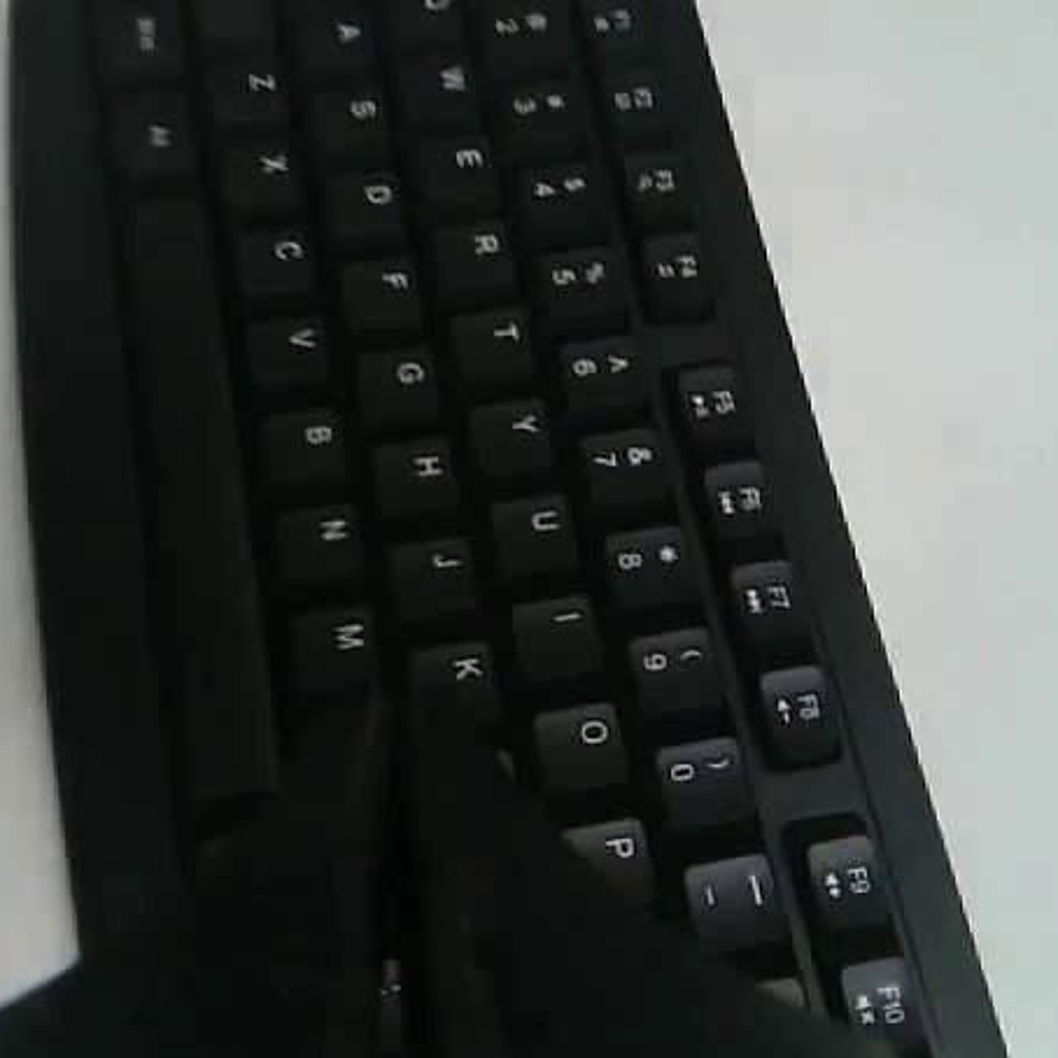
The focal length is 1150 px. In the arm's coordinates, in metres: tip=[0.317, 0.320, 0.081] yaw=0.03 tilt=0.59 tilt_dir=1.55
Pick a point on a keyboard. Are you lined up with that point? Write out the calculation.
Keyboard: pixel (415, 397)
Where the gripper would land: (359, 813)
Error right in the picture ≈ 0.008 m
Error up in the picture ≈ 0.076 m
Picture right, in the arm's axes = (cos(yaw), sin(yaw)) = (cos(0.03), sin(0.03)) = (1.000, 0.030)
Picture up, in the arm's axes = (-sin(yaw), cos(yaw)) = (-0.030, 1.000)
Move = error right × picture right + error up × picture up = 0.008 × (1.000, 0.030) + 0.076 × (-0.030, 1.000) = (0.006, 0.076) m
Goal = tip + move = (0.317, 0.320) + (0.006, 0.076) = (0.323, 0.396) m
Distance to move = √(0.006² + 0.076²) = 0.076 m
Lined up (within 0.02 m)? 0.076 ≥ 0.02, so no
